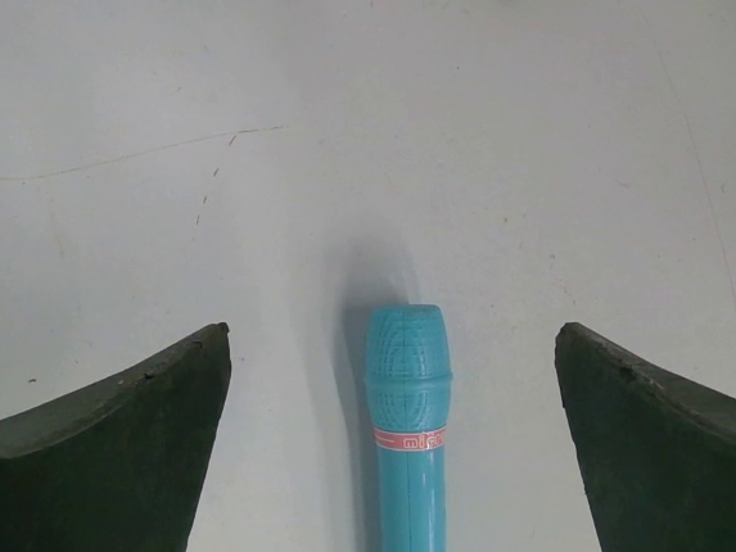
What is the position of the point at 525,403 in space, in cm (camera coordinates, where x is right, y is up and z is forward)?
(9.4, -7.6, 32.5)

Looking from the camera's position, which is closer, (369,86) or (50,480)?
(50,480)

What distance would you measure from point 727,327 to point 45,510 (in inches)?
15.94

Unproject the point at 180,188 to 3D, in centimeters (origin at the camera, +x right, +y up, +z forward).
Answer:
(-9.6, 4.5, 28.9)

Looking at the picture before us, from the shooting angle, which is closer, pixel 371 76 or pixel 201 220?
pixel 201 220

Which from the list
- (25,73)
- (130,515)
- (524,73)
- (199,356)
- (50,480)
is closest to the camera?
(50,480)

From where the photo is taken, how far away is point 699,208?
361mm

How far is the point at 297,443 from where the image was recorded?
294 mm

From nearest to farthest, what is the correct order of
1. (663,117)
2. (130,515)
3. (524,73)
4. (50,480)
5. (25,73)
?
(50,480) < (130,515) < (25,73) < (524,73) < (663,117)

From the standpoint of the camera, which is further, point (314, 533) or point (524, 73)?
point (524, 73)

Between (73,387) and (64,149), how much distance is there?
0.380 feet

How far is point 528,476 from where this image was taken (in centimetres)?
32.3

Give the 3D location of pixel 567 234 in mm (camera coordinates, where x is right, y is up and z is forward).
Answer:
(124, 26, 337)

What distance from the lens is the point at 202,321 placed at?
0.287 m

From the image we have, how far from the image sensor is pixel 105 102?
28.3 centimetres

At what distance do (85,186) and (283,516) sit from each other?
0.638 feet

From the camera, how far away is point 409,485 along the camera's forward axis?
274mm

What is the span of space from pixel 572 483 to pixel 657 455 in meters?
0.268

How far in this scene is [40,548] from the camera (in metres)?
0.073

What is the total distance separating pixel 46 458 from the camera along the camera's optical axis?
0.244 ft

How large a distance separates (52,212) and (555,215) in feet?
0.907

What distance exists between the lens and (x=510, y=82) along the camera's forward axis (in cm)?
33.5

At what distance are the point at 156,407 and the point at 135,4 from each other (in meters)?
0.260
